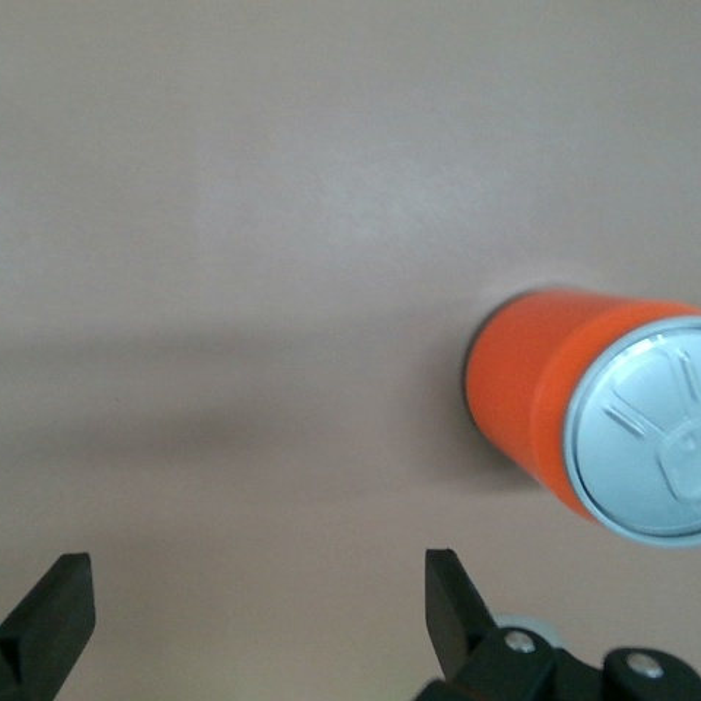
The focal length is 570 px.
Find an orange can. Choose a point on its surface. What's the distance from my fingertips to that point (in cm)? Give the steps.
Where the fingertips would meet: pixel (260, 558), depth ≈ 16.4 cm
Orange can: pixel (622, 400), depth ≈ 38.6 cm
Forward = object depth - fingertip depth = 38.6 - 16.4 = 22.2 cm
Right of the fingertips ≈ 23.4 cm
Down from the fingertips ≈ -2.7 cm
Total distance = √(forward² + right² + down²) = √(22.2² + 23.4² + (-2.7)²) = 32.4 cm
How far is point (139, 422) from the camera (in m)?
0.590
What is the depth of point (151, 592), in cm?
62.6
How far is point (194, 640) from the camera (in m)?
0.638
